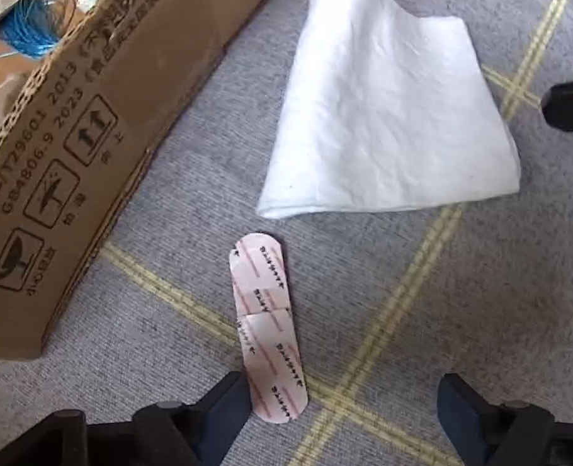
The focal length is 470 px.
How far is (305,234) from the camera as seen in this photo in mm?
177

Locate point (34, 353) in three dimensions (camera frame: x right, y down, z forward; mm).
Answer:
(-104, 46, 167)

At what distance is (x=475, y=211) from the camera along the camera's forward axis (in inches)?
6.87

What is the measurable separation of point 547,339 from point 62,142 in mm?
186

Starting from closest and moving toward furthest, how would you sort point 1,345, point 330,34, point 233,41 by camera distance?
point 1,345 → point 330,34 → point 233,41

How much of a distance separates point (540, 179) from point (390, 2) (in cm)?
9.9

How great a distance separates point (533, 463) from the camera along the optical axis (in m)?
0.067

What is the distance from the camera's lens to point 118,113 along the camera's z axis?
0.155m

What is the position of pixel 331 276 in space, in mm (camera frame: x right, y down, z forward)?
(17, 16, 172)

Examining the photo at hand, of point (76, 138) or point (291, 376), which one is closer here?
point (76, 138)

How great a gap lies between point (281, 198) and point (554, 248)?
111mm

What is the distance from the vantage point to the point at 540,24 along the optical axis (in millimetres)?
198

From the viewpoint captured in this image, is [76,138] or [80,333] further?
[80,333]

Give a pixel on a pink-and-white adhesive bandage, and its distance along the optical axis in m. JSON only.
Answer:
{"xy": [267, 327], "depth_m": 0.169}

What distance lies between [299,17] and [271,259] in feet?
0.377

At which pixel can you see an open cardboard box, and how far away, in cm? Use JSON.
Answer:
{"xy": [111, 99], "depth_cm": 14.7}

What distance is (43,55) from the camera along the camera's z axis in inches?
7.48

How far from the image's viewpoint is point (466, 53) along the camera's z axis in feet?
0.615

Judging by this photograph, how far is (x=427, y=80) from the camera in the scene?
0.182 m

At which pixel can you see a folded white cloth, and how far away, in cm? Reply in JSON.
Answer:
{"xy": [389, 106], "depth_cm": 17.2}
